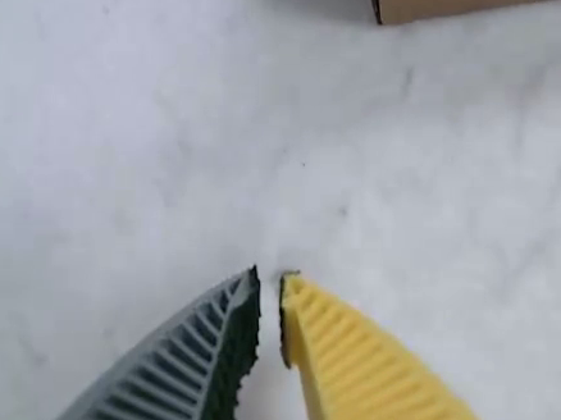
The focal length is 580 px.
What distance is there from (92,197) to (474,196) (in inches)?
4.48

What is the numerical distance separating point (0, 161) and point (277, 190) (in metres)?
0.096

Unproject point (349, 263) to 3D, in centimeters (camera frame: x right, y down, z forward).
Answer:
(1.8, 1.4, 15.6)

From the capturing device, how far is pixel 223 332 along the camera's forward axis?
0.360 feet

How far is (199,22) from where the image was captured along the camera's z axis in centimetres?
19.5

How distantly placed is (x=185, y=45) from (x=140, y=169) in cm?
4.6

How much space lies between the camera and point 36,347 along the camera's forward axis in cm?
17.1

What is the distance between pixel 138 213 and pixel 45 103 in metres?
0.057

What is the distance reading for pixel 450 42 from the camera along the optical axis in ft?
0.556

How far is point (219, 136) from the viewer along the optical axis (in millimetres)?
178

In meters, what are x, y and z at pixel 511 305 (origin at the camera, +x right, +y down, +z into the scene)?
(0.057, 0.024, 0.142)

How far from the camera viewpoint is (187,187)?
0.175 meters

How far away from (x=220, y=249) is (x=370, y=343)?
69mm

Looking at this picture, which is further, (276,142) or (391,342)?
(276,142)

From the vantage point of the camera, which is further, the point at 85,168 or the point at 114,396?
the point at 85,168

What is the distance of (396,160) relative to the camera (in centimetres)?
16.1

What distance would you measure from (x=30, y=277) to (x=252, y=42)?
0.328ft

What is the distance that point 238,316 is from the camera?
11.6cm

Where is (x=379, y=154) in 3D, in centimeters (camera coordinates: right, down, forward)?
(2.8, -1.6, 16.3)

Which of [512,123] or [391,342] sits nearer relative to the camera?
[391,342]

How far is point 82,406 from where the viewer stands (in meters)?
0.092
